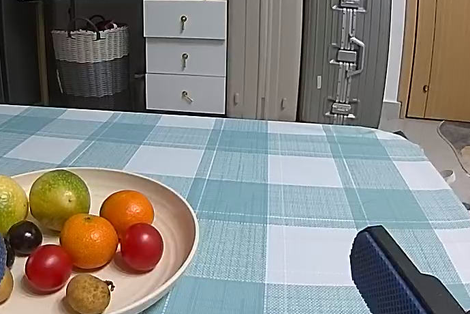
Is the red tomato @ x=142, y=245 more than 60 mm in width? True or false? -> False.
How much distance separates the camera from the red tomato @ x=142, y=245? -> Roughly 261 mm.
I want the one farther from the camera, the basket @ x=92, y=57 or the plate @ x=31, y=312. -> Farther: the basket
